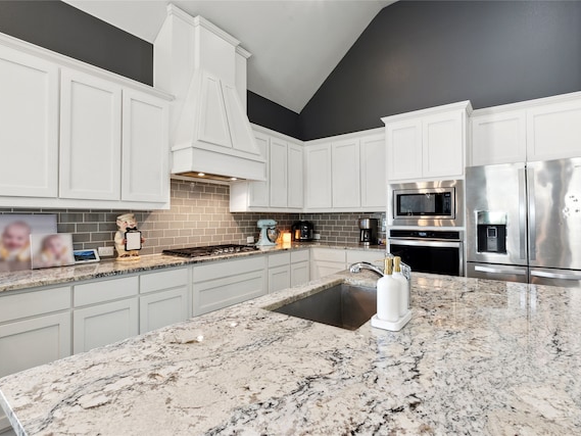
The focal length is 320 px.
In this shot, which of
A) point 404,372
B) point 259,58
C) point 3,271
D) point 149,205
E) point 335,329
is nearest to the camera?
point 404,372

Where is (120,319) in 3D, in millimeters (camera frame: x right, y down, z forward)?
(-1151, 686, 2125)

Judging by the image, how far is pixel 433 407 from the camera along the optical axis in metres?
0.63

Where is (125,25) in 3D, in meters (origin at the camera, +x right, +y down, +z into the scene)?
(-1.47, -1.71, 2.77)

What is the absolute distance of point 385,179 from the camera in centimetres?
379

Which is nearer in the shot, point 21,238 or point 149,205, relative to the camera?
point 21,238

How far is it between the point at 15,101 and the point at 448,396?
2577 millimetres

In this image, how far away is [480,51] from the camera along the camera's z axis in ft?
11.9

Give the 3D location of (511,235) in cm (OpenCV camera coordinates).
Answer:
(188, 15, 271)

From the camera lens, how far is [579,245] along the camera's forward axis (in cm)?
246

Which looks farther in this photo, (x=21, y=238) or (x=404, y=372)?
(x=21, y=238)

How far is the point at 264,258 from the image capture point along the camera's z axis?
3.37 meters

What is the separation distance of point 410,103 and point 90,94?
3.52 m

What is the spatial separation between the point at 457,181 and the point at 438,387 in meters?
2.78

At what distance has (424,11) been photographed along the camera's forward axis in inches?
156

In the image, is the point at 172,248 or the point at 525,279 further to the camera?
the point at 172,248

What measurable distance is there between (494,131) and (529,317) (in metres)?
2.70

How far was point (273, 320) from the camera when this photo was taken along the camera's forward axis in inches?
44.1

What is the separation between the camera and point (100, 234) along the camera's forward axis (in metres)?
2.59

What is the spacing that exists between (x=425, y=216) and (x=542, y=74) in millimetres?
1925

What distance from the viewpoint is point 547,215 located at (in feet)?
8.42

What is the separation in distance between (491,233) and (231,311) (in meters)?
2.59

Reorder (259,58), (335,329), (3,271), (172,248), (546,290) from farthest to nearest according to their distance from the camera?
(259,58) → (172,248) → (3,271) → (546,290) → (335,329)
